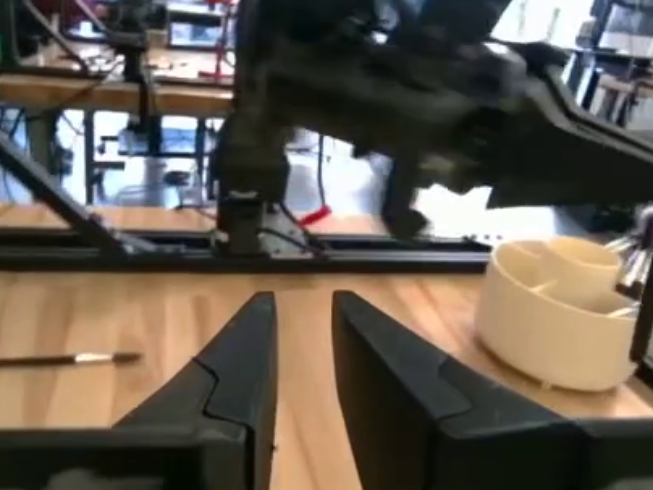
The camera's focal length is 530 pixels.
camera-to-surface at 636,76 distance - 351.0 cm.
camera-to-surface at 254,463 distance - 6.4 cm.
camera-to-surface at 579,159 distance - 22.8 cm.
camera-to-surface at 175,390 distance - 6.4 cm.
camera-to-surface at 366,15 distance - 25.9 cm.
